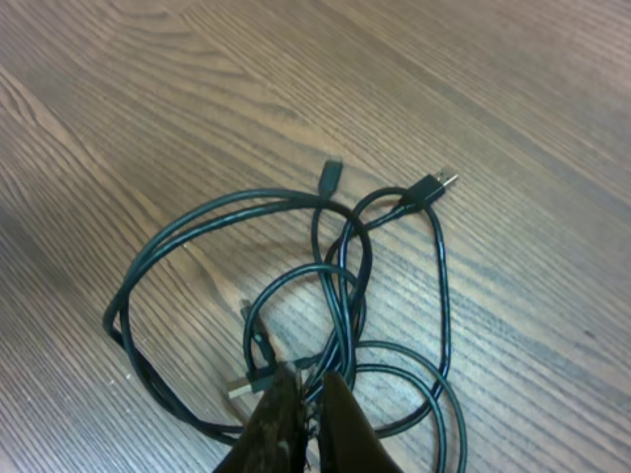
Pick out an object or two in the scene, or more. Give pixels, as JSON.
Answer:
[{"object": "cables", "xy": [352, 296]}]

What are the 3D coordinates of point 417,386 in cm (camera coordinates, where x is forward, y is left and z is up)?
(24.8, -6.0, -8.8)

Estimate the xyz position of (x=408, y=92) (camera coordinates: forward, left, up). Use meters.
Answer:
(0.314, -0.069, 0.106)

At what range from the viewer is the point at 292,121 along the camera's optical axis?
1.019 feet

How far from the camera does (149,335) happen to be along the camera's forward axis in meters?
0.269

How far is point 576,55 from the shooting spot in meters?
0.317

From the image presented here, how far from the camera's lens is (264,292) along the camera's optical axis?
0.876 ft

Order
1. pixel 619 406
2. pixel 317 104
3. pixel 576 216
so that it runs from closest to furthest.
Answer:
pixel 619 406 < pixel 576 216 < pixel 317 104

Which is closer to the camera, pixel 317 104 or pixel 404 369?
pixel 404 369

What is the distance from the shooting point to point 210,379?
0.260 m

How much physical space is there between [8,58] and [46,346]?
0.236 metres

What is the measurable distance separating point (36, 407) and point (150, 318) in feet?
0.277

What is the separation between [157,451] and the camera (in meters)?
0.249

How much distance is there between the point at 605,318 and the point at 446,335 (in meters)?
0.100

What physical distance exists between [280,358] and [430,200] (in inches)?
5.56

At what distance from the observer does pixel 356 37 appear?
0.331 metres

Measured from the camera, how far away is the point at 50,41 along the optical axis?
0.343m
